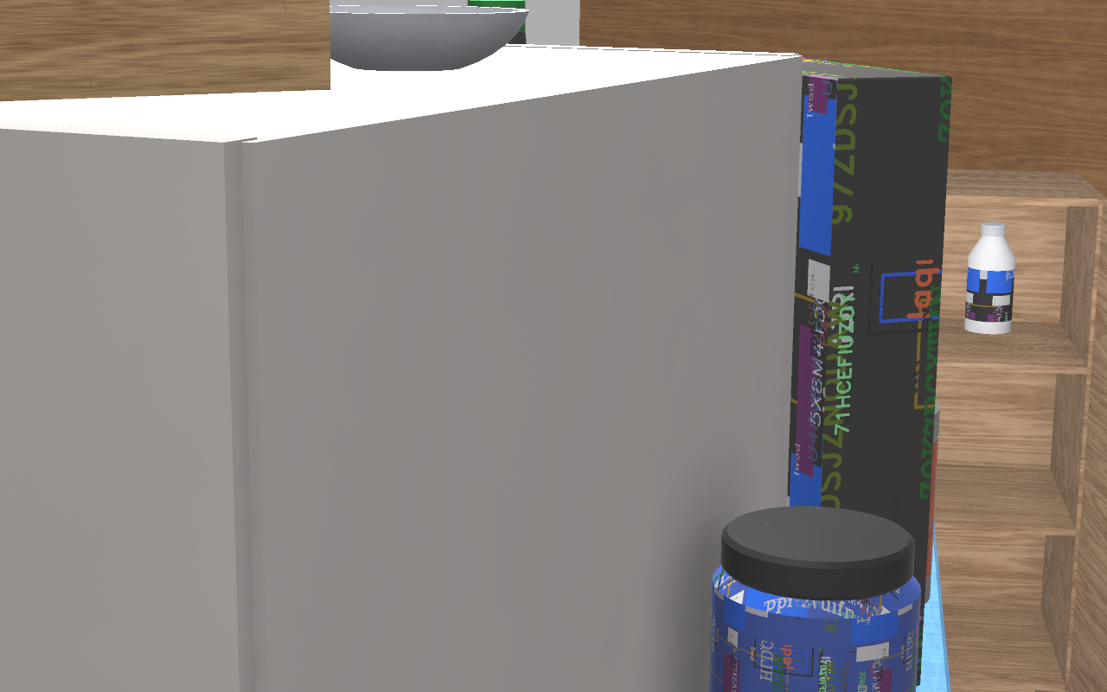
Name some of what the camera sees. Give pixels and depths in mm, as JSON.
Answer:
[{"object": "bowl", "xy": [419, 35], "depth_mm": 647}]

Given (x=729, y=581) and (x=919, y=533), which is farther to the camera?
(x=919, y=533)

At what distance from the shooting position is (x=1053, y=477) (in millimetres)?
2381

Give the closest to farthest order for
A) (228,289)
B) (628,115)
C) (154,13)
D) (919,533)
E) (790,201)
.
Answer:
(228,289) < (154,13) < (628,115) < (790,201) < (919,533)

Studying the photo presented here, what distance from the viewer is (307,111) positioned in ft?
1.668

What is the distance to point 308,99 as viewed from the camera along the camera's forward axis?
54.5 cm

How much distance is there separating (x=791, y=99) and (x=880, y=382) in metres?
0.140

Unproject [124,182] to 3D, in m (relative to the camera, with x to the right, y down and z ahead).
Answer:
(-0.100, -0.038, 0.436)

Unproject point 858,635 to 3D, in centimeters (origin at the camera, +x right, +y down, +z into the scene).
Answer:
(11.1, 10.6, 68.2)

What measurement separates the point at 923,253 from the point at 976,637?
1628 millimetres

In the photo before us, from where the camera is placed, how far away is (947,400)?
2422 mm

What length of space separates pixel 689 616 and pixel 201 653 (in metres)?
0.309

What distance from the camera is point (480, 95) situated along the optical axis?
566mm

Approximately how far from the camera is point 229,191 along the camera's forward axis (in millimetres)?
426

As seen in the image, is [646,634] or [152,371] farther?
[646,634]

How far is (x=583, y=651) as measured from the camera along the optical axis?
2.077ft

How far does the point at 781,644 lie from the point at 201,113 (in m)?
0.310

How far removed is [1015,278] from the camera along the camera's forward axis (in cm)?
237.7
